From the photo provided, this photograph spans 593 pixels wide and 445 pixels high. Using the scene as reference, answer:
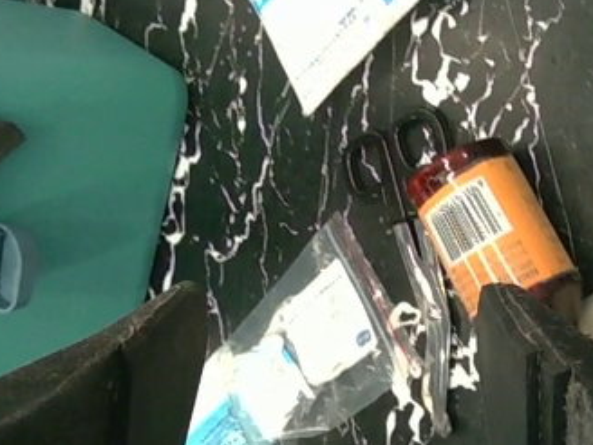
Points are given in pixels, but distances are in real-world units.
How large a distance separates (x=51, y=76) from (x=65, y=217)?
0.078m

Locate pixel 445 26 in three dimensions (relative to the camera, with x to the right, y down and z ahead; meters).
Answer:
(0.065, -0.085, 0.301)

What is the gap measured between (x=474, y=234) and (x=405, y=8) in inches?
4.20

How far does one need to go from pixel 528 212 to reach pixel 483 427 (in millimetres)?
109

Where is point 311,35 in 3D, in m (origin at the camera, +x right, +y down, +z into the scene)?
(0.008, -0.089, 0.338)

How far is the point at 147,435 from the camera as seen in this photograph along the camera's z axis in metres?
0.109

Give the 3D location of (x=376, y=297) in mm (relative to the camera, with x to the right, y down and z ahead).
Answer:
(39, 36, 337)

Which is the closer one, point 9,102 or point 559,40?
point 559,40

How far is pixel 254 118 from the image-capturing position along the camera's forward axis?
39.7 cm

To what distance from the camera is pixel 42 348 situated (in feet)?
1.445

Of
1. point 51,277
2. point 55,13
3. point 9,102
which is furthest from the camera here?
point 55,13

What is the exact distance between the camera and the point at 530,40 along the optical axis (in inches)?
10.71

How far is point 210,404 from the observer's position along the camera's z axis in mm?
427

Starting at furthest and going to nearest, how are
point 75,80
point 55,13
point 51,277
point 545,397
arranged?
point 55,13 > point 51,277 > point 75,80 > point 545,397

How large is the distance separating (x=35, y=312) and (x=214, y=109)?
6.07 inches

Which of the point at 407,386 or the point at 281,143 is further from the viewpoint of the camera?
the point at 281,143

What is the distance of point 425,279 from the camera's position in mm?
315

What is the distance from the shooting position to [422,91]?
313 mm

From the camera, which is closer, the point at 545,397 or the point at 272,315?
the point at 545,397

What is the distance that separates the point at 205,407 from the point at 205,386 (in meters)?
0.013

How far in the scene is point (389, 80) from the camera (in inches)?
12.85

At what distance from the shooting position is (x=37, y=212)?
0.397 m

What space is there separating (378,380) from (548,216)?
0.112m
